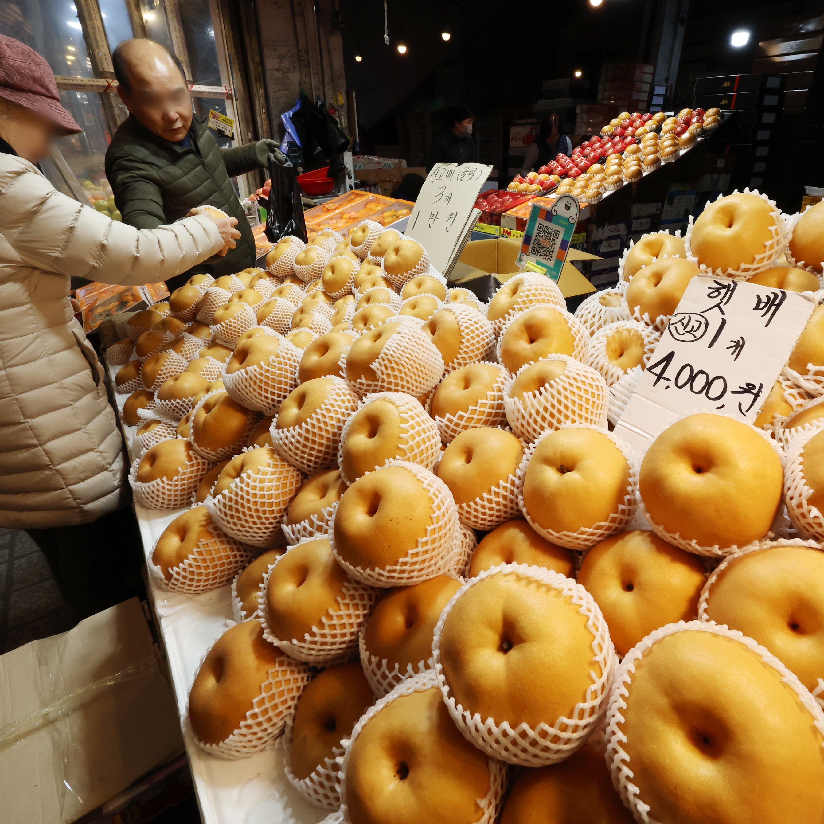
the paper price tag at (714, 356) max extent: 208 millimetres
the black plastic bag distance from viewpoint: 1470 millimetres
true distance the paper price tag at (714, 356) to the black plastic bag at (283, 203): 1242 millimetres
